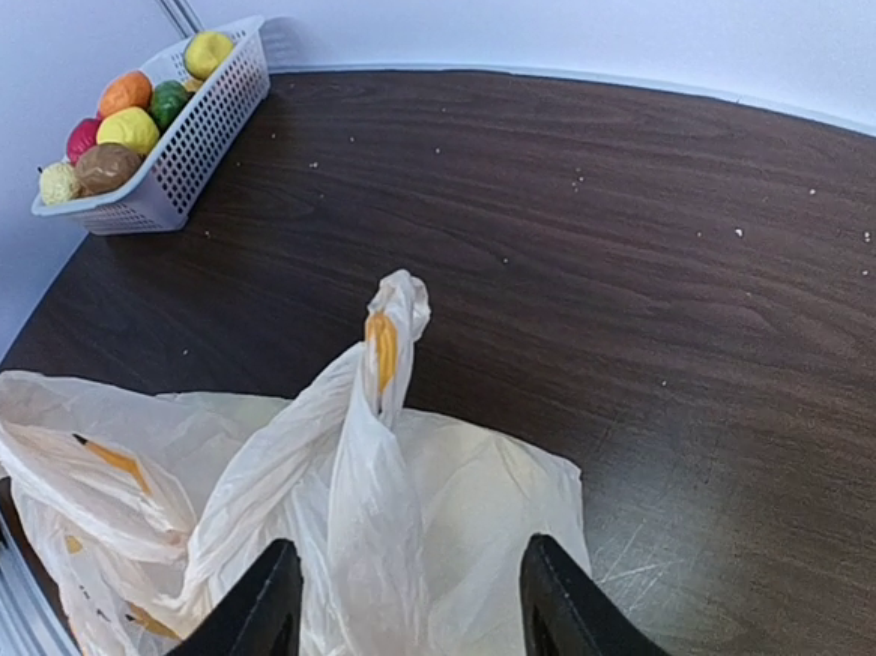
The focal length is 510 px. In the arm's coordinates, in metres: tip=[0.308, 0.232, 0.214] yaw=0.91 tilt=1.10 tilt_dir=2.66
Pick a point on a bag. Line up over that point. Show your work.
Bag: pixel (152, 497)
Going straight down, the gripper lands at: (532, 597)
Error right in the picture ≈ -0.098 m
Error up in the picture ≈ 0.024 m
Picture right, in the arm's axes = (cos(yaw), sin(yaw)) = (cos(0.91), sin(0.91)) = (0.614, 0.790)
Picture up, in the arm's axes = (-sin(yaw), cos(yaw)) = (-0.790, 0.614)
Move = error right × picture right + error up × picture up = -0.098 × (0.614, 0.790) + 0.024 × (-0.790, 0.614) = (-0.079, -0.063) m
Goal = tip + move = (0.308, 0.232) + (-0.079, -0.063) = (0.229, 0.169) m
Length of the move = √((-0.079)² + (-0.063)²) = 0.101 m
Lined up already (within 0.02 m)? 0.101 ≥ 0.02, so no
